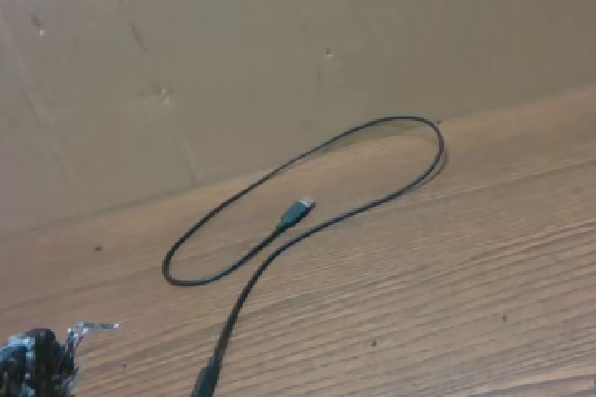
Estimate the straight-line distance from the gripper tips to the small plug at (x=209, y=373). 29.8cm
